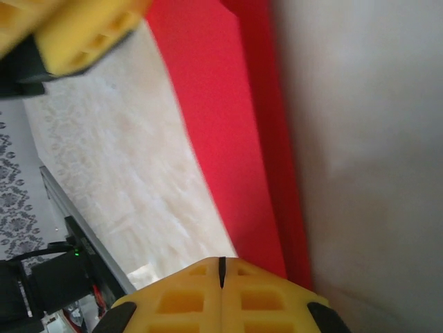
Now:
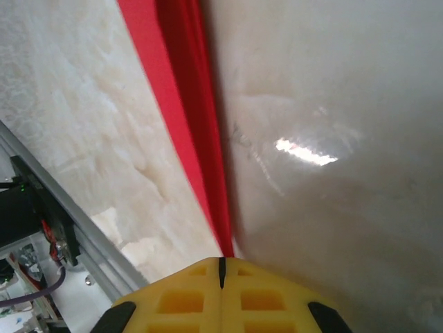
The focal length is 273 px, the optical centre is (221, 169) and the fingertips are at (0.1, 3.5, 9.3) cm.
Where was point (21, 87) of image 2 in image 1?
[80, 169]
